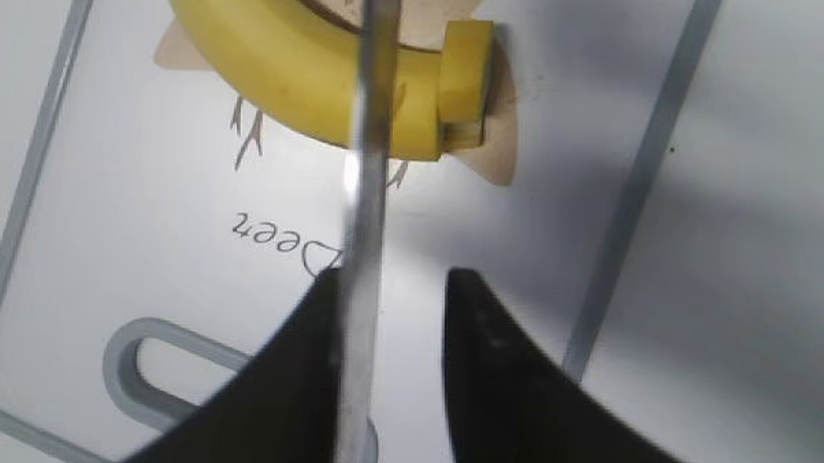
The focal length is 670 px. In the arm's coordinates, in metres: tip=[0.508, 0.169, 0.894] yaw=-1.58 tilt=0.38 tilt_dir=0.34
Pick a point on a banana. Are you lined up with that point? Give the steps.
Banana: at (284, 56)
Spot straight below the gripper: (442, 235)
Gap right in the image ≈ -0.049 m
Gap up in the image ≈ 0.059 m
Image right, in the arm's axes = (cos(yaw), sin(yaw)) = (cos(-1.58), sin(-1.58)) = (-0.009, -1.000)
Image up, in the arm's axes = (-sin(yaw), cos(yaw)) = (1.000, -0.009)
Move = gap right * image right + gap up * image up = -0.049 * (-0.009, -1.000) + 0.059 * (1.000, -0.009) = (0.059, 0.048) m
Target = tip + move = (0.508, 0.169) + (0.059, 0.048) = (0.567, 0.217) m
Distance to move = sqrt(0.059^2 + 0.048^2) = 0.076 m
Lined up (within 0.02 m)? 0.076 >= 0.02, so no
